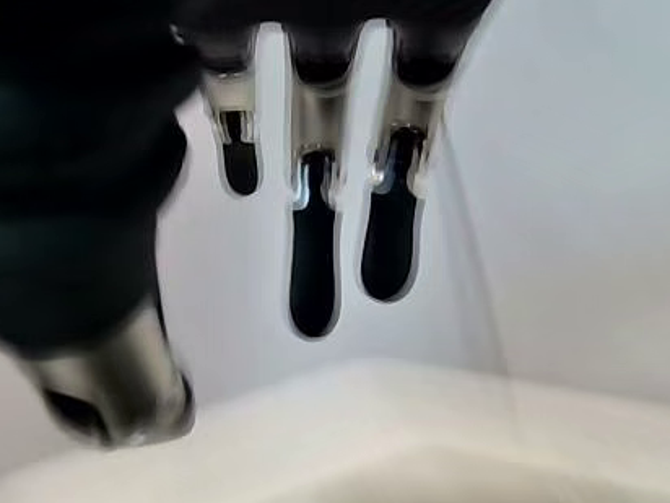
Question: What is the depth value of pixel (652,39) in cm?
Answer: 44.7 cm

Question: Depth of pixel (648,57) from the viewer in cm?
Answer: 45.0 cm

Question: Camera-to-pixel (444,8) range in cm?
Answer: 7.7 cm

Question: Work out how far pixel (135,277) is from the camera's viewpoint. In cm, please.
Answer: 8.3 cm

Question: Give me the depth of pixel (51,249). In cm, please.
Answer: 6.7 cm

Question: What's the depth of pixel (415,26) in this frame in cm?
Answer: 7.9 cm

